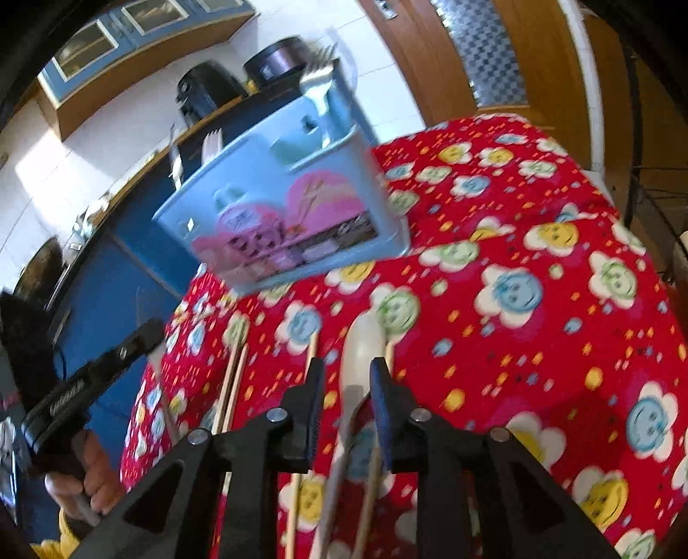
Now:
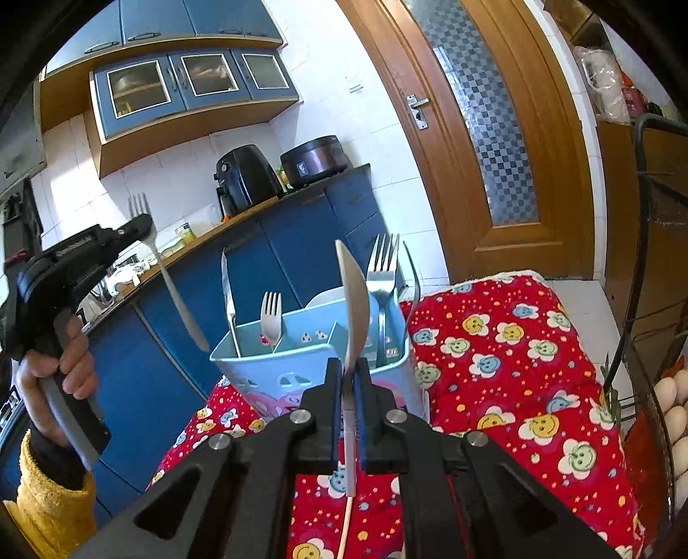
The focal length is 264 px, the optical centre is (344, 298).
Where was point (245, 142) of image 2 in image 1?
[203, 60]
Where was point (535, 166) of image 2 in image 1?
[519, 50]
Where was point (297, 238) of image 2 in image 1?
hidden
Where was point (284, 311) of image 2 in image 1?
hidden
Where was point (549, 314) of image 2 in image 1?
[540, 141]
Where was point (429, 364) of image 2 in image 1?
[404, 192]
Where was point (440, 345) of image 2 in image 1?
[415, 176]
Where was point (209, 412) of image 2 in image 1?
[185, 305]
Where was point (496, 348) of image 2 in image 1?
[482, 171]
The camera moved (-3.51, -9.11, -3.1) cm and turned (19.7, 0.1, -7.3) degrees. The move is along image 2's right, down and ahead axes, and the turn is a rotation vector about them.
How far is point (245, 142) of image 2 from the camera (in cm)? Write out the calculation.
Match in image 1: (203, 60)
Lens distortion: too large to triangulate
Depth by eye ≈ 125.9 cm
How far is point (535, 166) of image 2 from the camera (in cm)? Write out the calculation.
Match in image 1: (519, 50)
Lens distortion: too large to triangulate
Depth by eye ≈ 83.7 cm
